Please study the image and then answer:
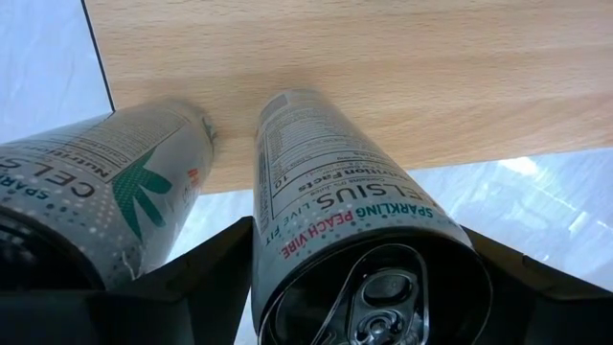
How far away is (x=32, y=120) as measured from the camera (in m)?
0.231

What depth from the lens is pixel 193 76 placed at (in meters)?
0.195

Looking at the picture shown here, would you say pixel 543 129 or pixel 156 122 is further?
pixel 543 129

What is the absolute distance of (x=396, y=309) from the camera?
0.252ft

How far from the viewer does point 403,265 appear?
72 mm

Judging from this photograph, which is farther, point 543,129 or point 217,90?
point 543,129

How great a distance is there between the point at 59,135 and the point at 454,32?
22.5cm

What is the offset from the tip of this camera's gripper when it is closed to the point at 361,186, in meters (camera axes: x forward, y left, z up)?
(-0.030, -0.003, 0.016)

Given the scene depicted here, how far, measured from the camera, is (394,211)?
0.072 meters

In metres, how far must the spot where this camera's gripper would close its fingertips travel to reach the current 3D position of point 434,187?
0.220

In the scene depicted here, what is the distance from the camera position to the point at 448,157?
0.238 meters

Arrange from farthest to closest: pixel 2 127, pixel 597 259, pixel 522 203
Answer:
pixel 597 259 > pixel 522 203 > pixel 2 127

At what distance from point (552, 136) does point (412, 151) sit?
118 millimetres

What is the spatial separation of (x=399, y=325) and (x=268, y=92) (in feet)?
0.540

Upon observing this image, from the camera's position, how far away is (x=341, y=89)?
0.211 meters

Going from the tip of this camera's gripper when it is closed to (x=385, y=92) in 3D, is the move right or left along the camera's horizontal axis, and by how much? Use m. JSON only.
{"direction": "right", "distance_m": 0.043}

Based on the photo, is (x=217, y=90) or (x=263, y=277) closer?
(x=263, y=277)

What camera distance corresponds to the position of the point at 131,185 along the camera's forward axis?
0.264 feet

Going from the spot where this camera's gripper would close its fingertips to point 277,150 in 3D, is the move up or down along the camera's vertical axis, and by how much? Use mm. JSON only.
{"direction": "up", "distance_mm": 28}

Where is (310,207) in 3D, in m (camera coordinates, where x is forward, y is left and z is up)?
(0.077, 0.000, -0.008)

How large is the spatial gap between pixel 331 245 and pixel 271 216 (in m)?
0.024

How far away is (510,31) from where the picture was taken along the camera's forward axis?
21.3 centimetres

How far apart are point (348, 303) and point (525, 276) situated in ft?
0.125

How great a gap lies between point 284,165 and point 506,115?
20.9 cm

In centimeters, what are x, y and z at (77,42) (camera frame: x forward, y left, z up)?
(21.9, 16.6, 9.5)

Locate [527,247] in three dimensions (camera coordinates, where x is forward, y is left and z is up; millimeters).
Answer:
(341, -242, -79)

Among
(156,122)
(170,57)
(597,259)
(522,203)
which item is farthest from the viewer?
(597,259)
